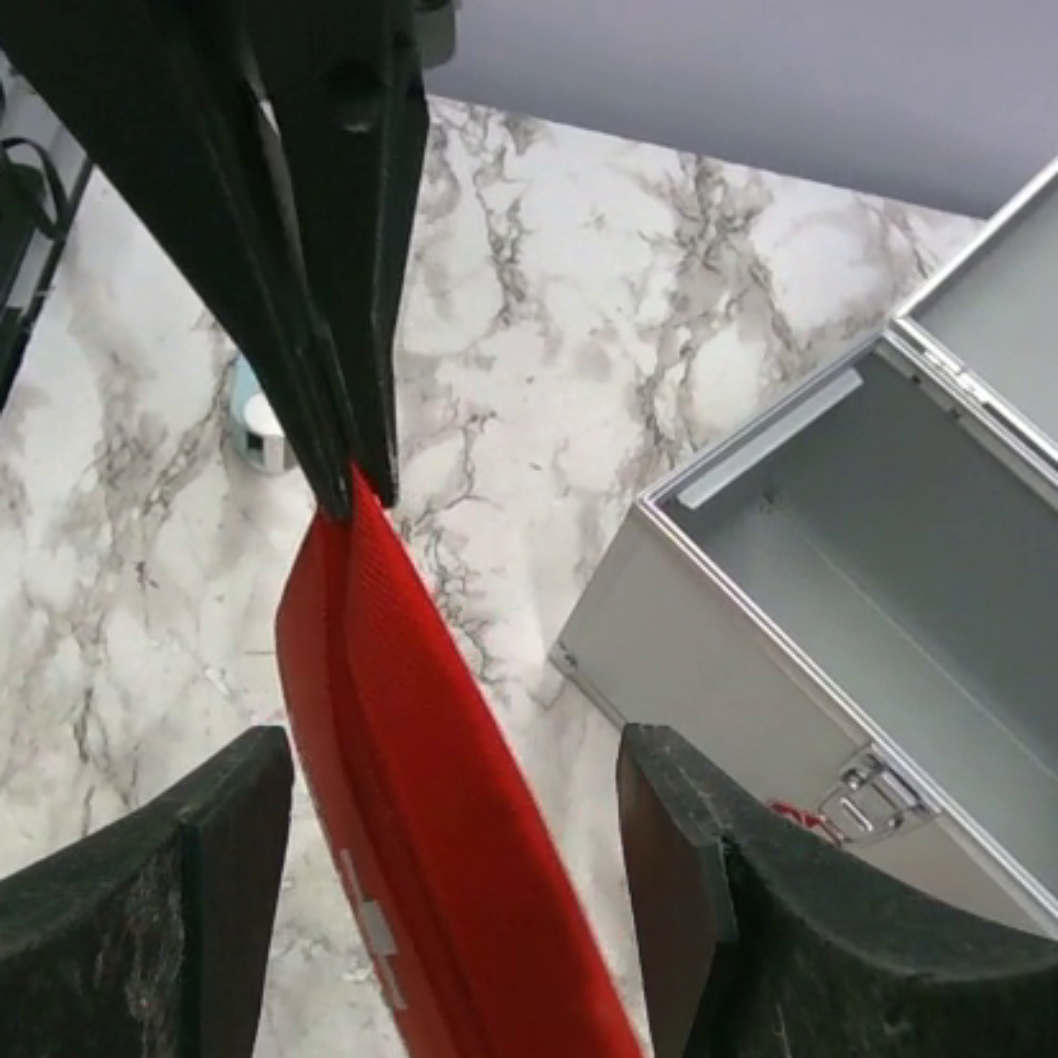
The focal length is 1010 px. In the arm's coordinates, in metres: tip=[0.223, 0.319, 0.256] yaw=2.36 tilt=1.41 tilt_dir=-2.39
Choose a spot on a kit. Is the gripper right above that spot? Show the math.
Kit: pixel (974, 601)
Going straight down, the gripper lands at: (425, 798)
Error right in the picture ≈ 0.272 m
Error up in the picture ≈ 0.169 m
Picture right, in the arm's axes = (cos(yaw), sin(yaw)) = (cos(2.36), sin(2.36)) = (-0.710, 0.704)
Picture up, in the arm's axes = (-sin(yaw), cos(yaw)) = (-0.704, -0.710)
Move = error right × picture right + error up × picture up = 0.272 × (-0.710, 0.704) + 0.169 × (-0.704, -0.710) = (-0.312, 0.071) m
Target = tip + move = (0.223, 0.319) + (-0.312, 0.071) = (-0.089, 0.390) m
Length of the move = √((-0.312)² + 0.071²) = 0.320 m
Lined up (within 0.02 m)? 0.320 ≥ 0.02, so no
